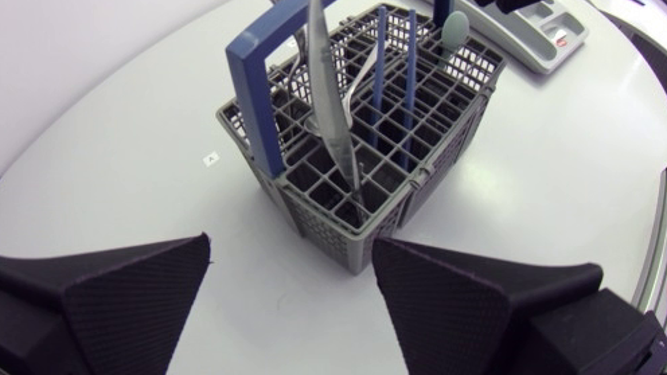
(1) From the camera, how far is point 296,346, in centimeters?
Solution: 24.4cm
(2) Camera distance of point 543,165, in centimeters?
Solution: 30.8cm
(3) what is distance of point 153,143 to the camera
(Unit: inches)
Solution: 14.5in
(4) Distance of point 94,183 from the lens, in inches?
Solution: 13.5in
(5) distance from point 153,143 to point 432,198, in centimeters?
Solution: 36.3cm
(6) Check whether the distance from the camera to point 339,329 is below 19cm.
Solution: no
